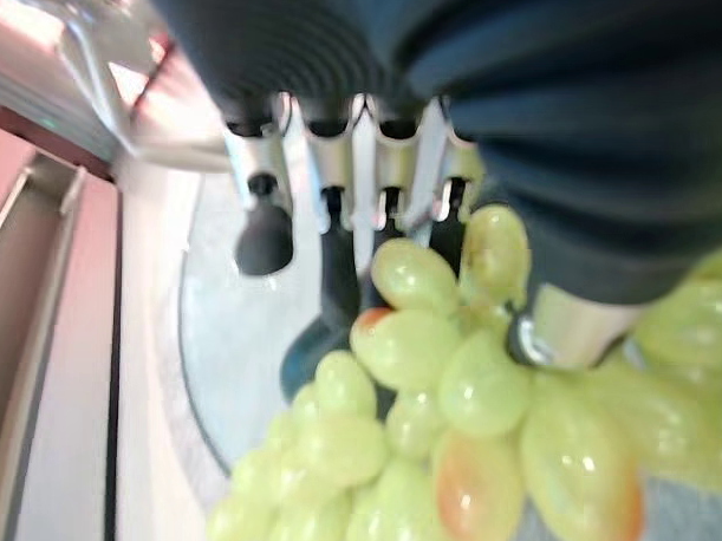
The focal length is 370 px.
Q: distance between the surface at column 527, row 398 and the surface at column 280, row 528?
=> 9.1 cm.
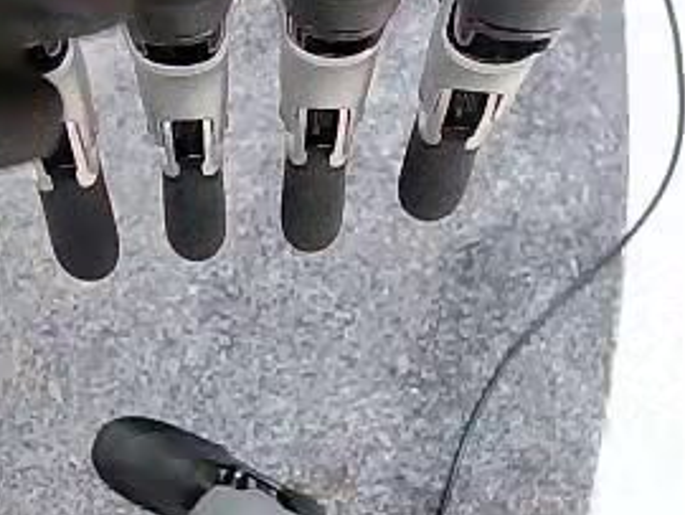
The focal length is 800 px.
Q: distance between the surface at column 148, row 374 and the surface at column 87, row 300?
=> 8.1 cm.
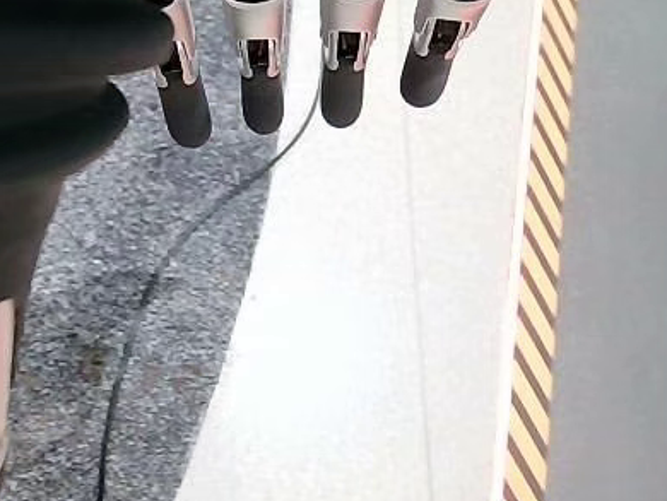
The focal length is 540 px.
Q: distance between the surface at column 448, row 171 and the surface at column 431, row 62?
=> 67.4 cm.
